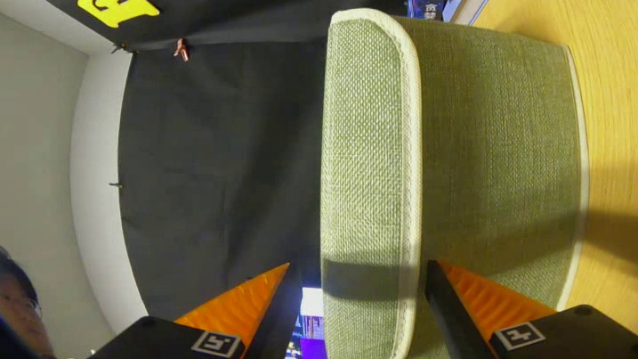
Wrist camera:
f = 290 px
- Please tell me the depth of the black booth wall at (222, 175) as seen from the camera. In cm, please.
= 118.5
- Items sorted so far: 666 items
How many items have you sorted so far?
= I have sorted 666 items so far.
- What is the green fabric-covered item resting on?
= It is resting on the wooden table.
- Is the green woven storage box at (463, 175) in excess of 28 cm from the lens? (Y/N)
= N
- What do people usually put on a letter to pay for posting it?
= A postage stamp
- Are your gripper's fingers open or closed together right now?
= Open
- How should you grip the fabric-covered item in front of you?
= Gently, without crushing its sides
